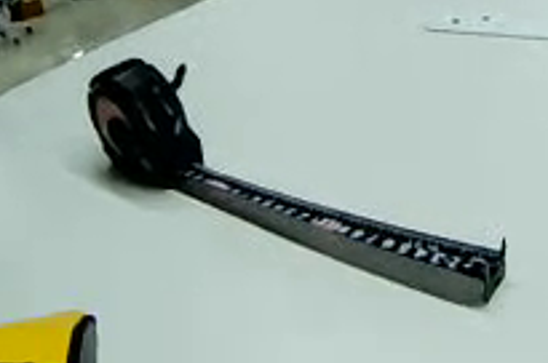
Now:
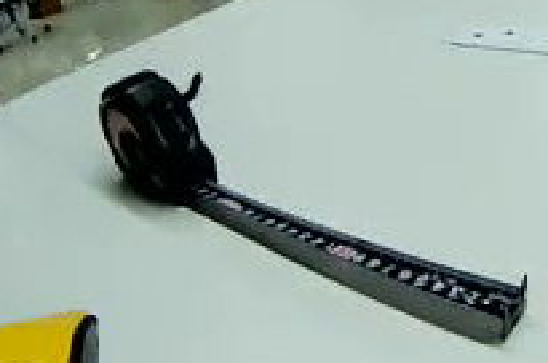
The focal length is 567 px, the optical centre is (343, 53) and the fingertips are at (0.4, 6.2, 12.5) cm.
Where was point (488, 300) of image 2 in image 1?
[469, 264]
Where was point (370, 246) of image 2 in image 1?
[353, 218]
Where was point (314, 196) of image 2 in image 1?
[298, 175]
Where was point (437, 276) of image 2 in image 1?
[419, 243]
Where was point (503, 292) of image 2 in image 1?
[483, 255]
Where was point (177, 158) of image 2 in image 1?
[165, 142]
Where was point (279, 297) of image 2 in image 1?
[267, 273]
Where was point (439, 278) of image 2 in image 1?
[421, 246]
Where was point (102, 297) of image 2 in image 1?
[95, 280]
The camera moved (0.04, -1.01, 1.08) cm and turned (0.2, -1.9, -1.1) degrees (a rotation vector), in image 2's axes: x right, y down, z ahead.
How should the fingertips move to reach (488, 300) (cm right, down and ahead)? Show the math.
Same point in image 1: (469, 264)
Lens distortion: too large to triangulate
Depth by eye ≈ 23.4 cm
Right of the camera ≈ 6.6 cm
Down from the camera ≈ 11.3 cm
From the fingertips = (right, down, depth) - fingertips = (6.6, 11.3, 23.4) - (0.4, 6.2, 12.5) = (6.2, 5.1, 10.9) cm
Between the fingers? no
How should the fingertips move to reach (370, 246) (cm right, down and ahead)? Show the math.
Same point in image 1: (353, 218)
Lens distortion: too large to triangulate
Depth by eye ≈ 29.1 cm
Right of the camera ≈ 1.4 cm
Down from the camera ≈ 10.4 cm
From the fingertips = (right, down, depth) - fingertips = (1.4, 10.4, 29.1) - (0.4, 6.2, 12.5) = (1.0, 4.2, 16.6) cm
Between the fingers? no
